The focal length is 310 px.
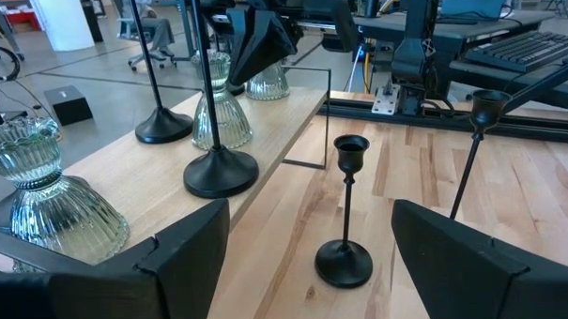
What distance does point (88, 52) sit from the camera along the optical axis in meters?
5.045

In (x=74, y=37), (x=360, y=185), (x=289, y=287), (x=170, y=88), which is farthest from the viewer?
(x=74, y=37)

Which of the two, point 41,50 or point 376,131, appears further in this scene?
point 41,50

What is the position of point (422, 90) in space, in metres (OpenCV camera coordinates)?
(0.297, -0.148, 0.650)

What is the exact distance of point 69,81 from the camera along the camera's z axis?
12.535 feet

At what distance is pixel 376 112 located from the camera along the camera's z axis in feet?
2.285

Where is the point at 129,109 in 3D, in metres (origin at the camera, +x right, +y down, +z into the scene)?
(-1.555, -0.504, 3.038)

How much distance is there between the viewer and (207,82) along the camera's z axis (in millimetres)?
231

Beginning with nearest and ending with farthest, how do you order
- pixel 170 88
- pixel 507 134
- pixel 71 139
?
pixel 507 134 → pixel 71 139 → pixel 170 88

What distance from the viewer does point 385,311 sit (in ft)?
1.024

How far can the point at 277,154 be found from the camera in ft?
1.018

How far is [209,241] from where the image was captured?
0.279 feet

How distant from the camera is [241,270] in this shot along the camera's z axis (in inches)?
14.21

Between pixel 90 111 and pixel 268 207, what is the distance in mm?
3263

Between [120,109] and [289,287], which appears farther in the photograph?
[120,109]

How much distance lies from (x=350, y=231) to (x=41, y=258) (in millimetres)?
334

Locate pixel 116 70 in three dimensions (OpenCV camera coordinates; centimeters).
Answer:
(-228.5, -121.3, 412.5)

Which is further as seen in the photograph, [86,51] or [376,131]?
[86,51]

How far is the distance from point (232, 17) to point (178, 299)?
0.307 m

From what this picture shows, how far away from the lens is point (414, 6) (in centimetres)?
56.7

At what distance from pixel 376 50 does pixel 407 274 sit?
1.118 m

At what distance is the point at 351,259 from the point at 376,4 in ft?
3.514

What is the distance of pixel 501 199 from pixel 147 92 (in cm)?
363.7
